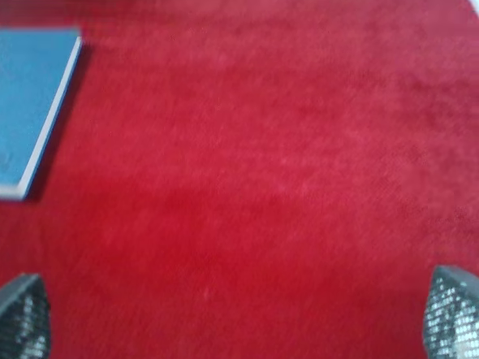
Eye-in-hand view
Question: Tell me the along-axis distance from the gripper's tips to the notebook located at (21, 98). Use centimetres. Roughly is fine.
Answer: Roughly 37 centimetres ahead of the tips.

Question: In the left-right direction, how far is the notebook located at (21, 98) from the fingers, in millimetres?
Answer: 190 millimetres left, roughly.

